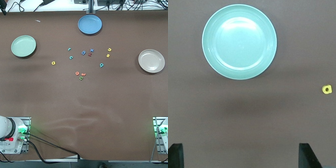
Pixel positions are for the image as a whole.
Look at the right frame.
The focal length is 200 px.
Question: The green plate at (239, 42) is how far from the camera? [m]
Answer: about 0.53 m

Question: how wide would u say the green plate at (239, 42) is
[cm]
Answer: about 20 cm

